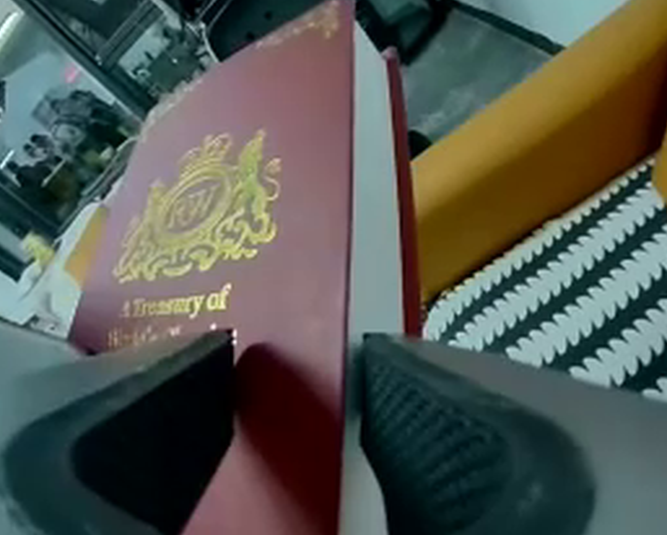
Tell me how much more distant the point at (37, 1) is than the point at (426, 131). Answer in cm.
20.1 centimetres

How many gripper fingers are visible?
Two

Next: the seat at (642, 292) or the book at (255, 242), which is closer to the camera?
The book

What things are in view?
A dark red book, two gripper fingers, a black-and-white patterned surface and an orange-yellow panel are in view.

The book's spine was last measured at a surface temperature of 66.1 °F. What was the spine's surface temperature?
66.1 °F

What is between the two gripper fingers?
It is a thick dark red book with gold decoration on its cover.

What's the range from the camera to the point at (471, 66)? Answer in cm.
130.7 centimetres

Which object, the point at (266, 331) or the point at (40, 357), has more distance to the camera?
The point at (40, 357)

